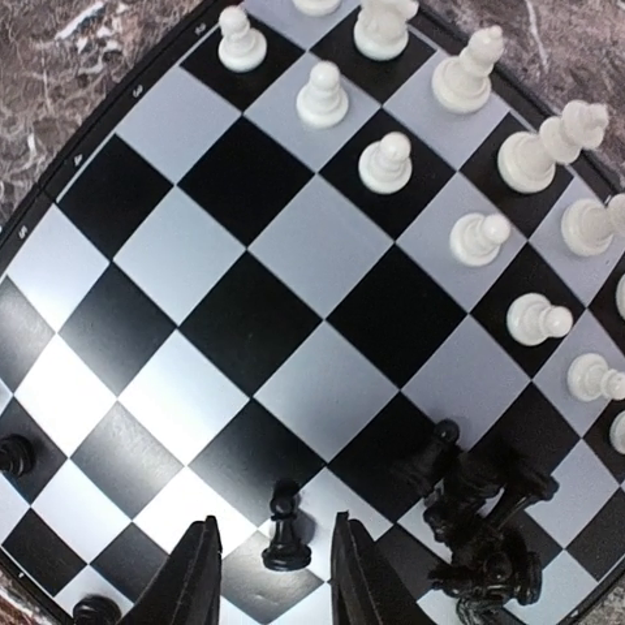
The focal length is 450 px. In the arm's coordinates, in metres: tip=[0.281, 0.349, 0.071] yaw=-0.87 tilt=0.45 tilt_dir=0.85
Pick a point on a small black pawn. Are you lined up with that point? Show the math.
Small black pawn: at (13, 458)
Where the gripper would land: (285, 477)
Offset right in the picture ≈ -0.098 m
Offset up in the picture ≈ 0.000 m
Picture right, in the arm's axes = (cos(yaw), sin(yaw)) = (cos(-0.87), sin(-0.87)) = (0.645, -0.764)
Picture up, in the arm's axes = (-sin(yaw), cos(yaw)) = (0.764, 0.645)
Move = offset right * picture right + offset up * picture up = -0.098 * (0.645, -0.764) + 0.000 * (0.764, 0.645) = (-0.063, 0.075) m
Target = tip + move = (0.281, 0.349) + (-0.063, 0.075) = (0.218, 0.424) m
Length of the move = sqrt((-0.063)^2 + 0.075^2) = 0.098 m
Lined up (within 0.02 m)? 0.098 >= 0.02, so no
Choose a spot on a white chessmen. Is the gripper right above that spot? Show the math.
White chessmen: at (527, 156)
Where the gripper would land: (285, 477)
Offset right in the picture ≈ 0.075 m
Offset up in the picture ≈ 0.098 m
Picture right, in the arm's axes = (cos(yaw), sin(yaw)) = (cos(-0.87), sin(-0.87)) = (0.645, -0.764)
Picture up, in the arm's axes = (-sin(yaw), cos(yaw)) = (0.764, 0.645)
Move = offset right * picture right + offset up * picture up = 0.075 * (0.645, -0.764) + 0.098 * (0.764, 0.645) = (0.123, 0.006) m
Target = tip + move = (0.281, 0.349) + (0.123, 0.006) = (0.404, 0.355) m
Length of the move = sqrt(0.123^2 + 0.006^2) = 0.123 m
Lined up (within 0.02 m)? 0.123 >= 0.02, so no
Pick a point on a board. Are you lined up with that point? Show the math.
Board: at (203, 319)
Where the gripper would land: (285, 477)
Offset right in the picture ≈ -0.026 m
Offset up in the picture ≈ 0.050 m
Picture right, in the arm's axes = (cos(yaw), sin(yaw)) = (cos(-0.87), sin(-0.87)) = (0.645, -0.764)
Picture up, in the arm's axes = (-sin(yaw), cos(yaw)) = (0.764, 0.645)
Move = offset right * picture right + offset up * picture up = -0.026 * (0.645, -0.764) + 0.050 * (0.764, 0.645) = (0.021, 0.052) m
Target = tip + move = (0.281, 0.349) + (0.021, 0.052) = (0.302, 0.401) m
Length of the move = sqrt(0.021^2 + 0.052^2) = 0.056 m
Lined up (within 0.02 m)? 0.056 >= 0.02, so no
